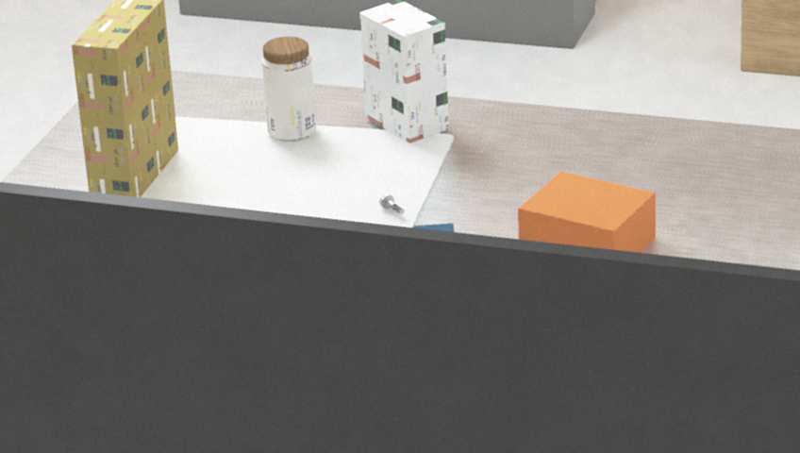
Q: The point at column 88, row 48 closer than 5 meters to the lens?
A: yes
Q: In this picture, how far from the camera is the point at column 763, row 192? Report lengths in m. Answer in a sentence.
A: The point at column 763, row 192 is at a depth of 3.15 meters.
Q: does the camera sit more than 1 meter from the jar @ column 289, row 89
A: yes
